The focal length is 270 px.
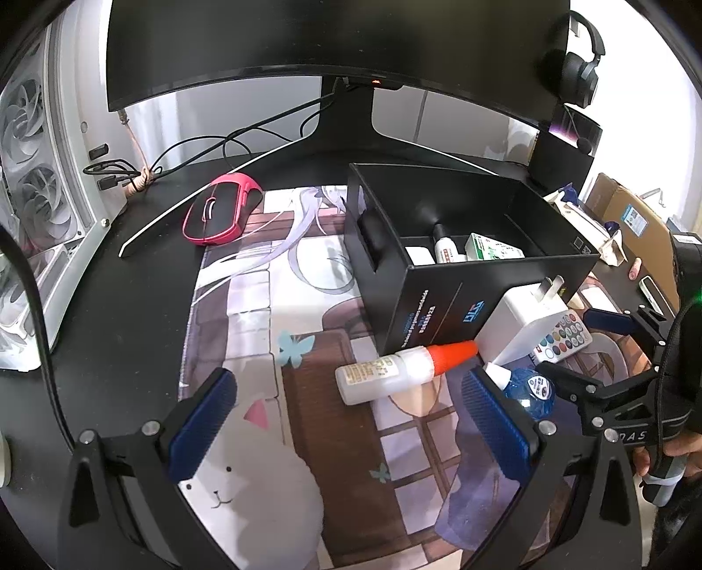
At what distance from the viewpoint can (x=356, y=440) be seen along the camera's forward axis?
123mm

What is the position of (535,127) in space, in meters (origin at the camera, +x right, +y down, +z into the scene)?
(0.294, -0.259, 0.287)

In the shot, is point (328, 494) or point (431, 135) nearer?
point (328, 494)

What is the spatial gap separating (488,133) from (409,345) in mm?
604

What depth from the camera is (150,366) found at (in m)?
0.137

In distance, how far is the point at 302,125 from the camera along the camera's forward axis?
1.124 feet

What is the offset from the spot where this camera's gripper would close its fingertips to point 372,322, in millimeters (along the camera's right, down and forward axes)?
(15, -16, 38)

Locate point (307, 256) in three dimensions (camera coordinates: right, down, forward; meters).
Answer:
(-0.034, -0.029, 0.218)

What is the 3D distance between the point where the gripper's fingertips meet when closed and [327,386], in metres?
0.025

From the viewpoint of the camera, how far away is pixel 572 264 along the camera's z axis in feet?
0.436

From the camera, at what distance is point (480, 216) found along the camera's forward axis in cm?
23.9

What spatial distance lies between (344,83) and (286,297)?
27.0 centimetres

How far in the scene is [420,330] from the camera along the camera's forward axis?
0.463ft

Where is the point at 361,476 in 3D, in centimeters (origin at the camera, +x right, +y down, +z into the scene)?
(0.6, 9.1, 11.0)

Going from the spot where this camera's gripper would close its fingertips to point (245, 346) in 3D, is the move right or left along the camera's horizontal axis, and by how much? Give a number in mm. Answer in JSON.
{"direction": "left", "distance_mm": 64}

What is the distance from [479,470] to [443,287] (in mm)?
103

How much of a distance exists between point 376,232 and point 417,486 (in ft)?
0.447

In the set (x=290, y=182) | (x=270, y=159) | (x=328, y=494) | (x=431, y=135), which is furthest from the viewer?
(x=431, y=135)

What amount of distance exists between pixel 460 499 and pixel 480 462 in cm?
2.4

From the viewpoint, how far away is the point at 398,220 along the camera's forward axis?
226mm

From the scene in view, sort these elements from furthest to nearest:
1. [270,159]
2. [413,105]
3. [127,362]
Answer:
1. [413,105]
2. [270,159]
3. [127,362]

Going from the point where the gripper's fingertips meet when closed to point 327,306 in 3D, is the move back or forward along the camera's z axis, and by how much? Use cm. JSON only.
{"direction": "forward", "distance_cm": 5.3}

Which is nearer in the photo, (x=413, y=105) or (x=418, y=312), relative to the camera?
(x=418, y=312)

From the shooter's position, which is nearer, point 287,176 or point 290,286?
point 290,286

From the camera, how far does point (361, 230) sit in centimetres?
17.0

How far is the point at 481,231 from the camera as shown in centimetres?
25.3

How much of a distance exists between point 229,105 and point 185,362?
441 mm
